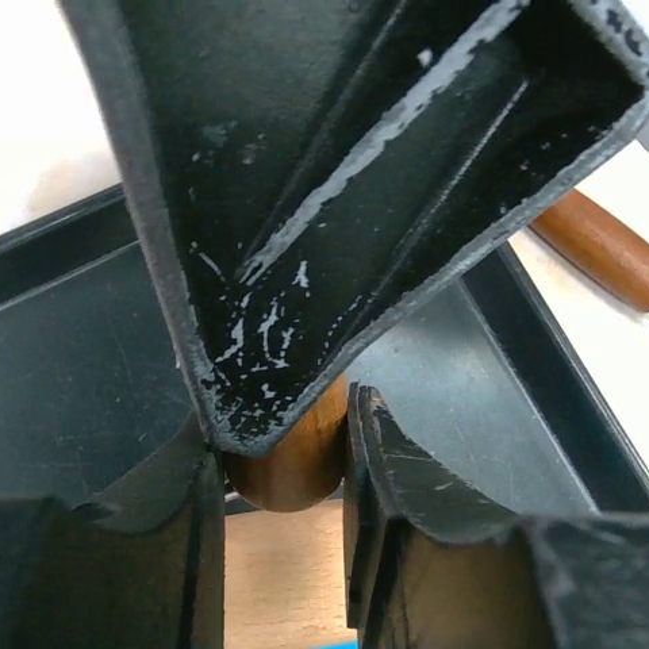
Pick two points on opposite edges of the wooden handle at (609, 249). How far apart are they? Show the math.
Real span ~ 2.5 cm
Opposite edges: (589, 277), (626, 227)
Span in pixels = sqrt((626 - 589)**2 + (277 - 227)**2) = 62 px
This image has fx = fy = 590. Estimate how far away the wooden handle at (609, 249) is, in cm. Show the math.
Distance = focal length * real span / span in pixels = 590 * 2.5 / 62 = 23.8 cm
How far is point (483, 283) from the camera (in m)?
0.25
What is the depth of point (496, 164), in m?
0.08
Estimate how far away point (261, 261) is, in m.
0.08
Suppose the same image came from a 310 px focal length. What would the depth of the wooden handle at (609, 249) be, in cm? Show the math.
Distance = focal length * real span / span in pixels = 310 * 2.5 / 62 = 12.5 cm
